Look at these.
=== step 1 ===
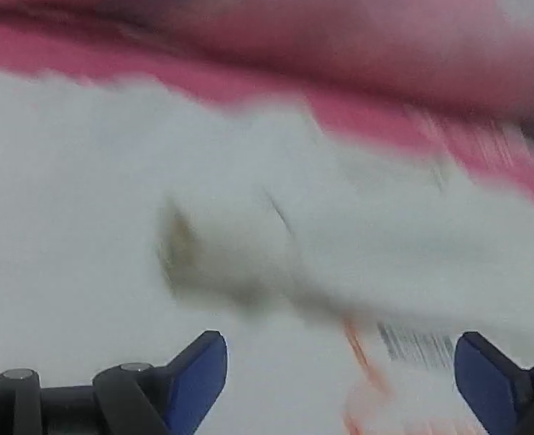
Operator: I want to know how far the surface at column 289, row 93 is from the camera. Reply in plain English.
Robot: Depth: 53.1 cm.
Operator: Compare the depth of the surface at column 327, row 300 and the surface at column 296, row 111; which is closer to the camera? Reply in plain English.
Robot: Looks like the surface at column 327, row 300.
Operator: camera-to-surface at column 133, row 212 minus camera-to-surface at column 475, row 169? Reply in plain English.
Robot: That's about -27.3 cm.
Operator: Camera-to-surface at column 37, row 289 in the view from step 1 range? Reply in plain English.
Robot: Depth: 22.6 cm.
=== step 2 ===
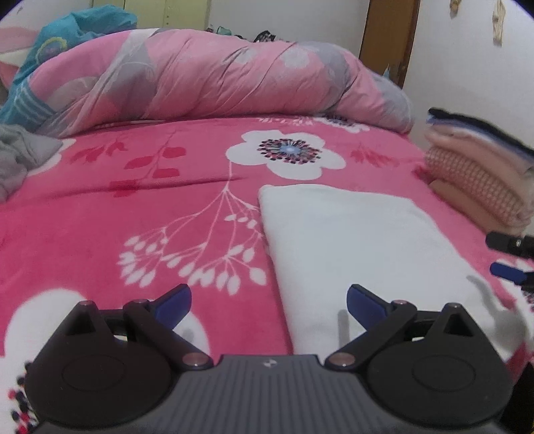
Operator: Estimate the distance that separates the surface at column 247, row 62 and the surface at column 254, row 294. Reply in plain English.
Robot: They're about 61.9 cm apart.
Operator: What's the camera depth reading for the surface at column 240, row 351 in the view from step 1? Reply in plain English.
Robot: 24.5 cm.
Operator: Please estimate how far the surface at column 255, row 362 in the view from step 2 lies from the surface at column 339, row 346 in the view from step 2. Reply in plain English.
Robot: About 10.5 cm, straight-line.
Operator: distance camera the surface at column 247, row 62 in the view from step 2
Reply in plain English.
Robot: Estimated at 56.4 cm.
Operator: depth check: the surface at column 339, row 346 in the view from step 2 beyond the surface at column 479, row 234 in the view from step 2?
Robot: nope
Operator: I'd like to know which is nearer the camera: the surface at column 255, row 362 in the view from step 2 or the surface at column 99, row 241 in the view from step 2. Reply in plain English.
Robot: The closer one is the surface at column 255, row 362 in the view from step 2.
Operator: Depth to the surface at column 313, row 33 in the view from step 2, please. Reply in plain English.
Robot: 199.2 cm from the camera.
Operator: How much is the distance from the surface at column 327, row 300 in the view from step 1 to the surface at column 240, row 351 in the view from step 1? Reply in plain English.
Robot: My estimate is 6.5 cm.
